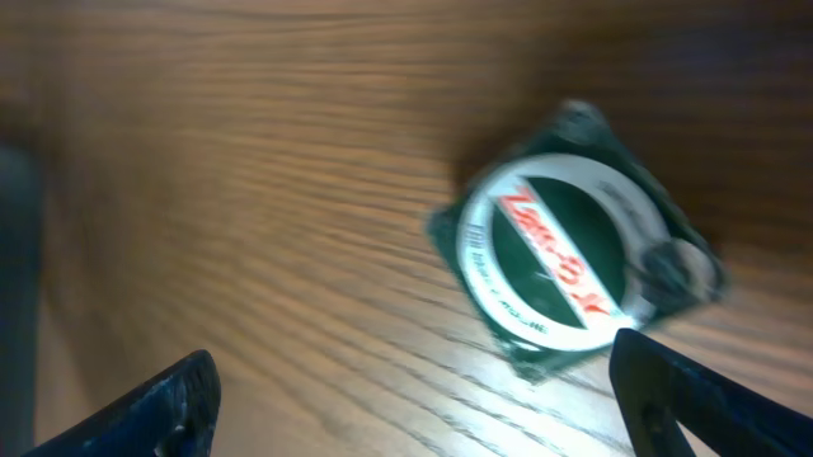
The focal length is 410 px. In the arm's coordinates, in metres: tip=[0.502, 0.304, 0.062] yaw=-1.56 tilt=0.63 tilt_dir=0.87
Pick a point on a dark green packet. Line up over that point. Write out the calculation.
Dark green packet: pixel (577, 254)
Where the gripper would land: (491, 315)
Gap right in the picture ≈ 0.032 m
Gap up in the picture ≈ 0.027 m
Picture right, in the arm's axes = (cos(yaw), sin(yaw)) = (cos(-1.56), sin(-1.56)) = (0.011, -1.000)
Picture up, in the arm's axes = (-sin(yaw), cos(yaw)) = (1.000, 0.011)
Move = gap right × picture right + gap up × picture up = 0.032 × (0.011, -1.000) + 0.027 × (1.000, 0.011) = (0.027, -0.032) m
Target = tip + move = (0.502, 0.304) + (0.027, -0.032) = (0.529, 0.272) m
Length of the move = √(0.027² + (-0.032)²) = 0.042 m
Lined up already (within 0.02 m)? 0.042 ≥ 0.02, so no
